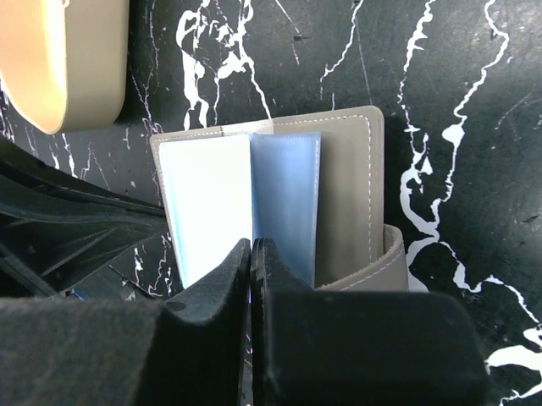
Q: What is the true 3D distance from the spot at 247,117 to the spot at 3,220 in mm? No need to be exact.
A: 131 millimetres
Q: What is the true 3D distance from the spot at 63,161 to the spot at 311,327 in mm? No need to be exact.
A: 350 millimetres
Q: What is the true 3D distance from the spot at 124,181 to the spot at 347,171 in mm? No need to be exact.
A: 190 millimetres
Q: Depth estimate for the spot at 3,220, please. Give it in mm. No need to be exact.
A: 161 millimetres
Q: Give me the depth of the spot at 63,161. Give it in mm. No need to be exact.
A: 314 millimetres
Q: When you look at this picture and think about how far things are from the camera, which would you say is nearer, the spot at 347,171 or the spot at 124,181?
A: the spot at 347,171
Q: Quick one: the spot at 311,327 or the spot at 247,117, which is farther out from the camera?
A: the spot at 247,117
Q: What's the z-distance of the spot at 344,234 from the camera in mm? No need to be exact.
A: 154 millimetres
